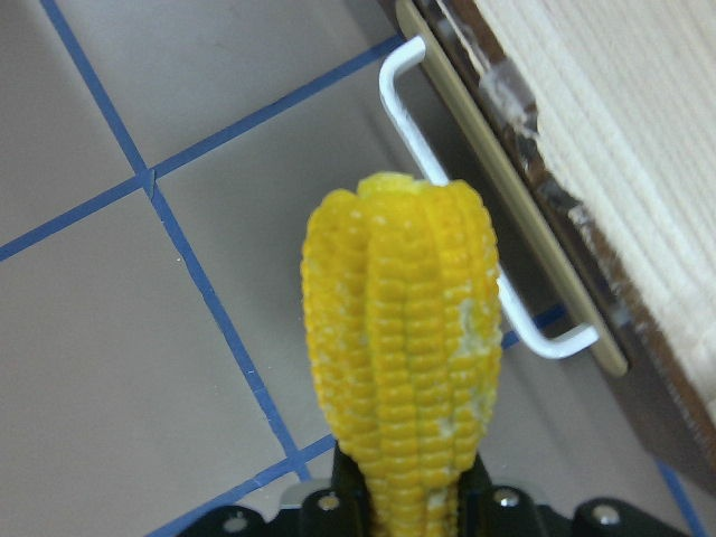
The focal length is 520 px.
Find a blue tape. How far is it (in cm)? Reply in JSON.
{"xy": [93, 78], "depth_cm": 39.4}
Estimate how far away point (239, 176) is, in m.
0.394
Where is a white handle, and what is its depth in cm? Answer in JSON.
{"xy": [408, 55], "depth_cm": 24.4}
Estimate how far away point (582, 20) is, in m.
0.281
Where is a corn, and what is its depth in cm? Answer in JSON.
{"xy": [398, 265], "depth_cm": 11.3}
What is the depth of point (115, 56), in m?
0.395
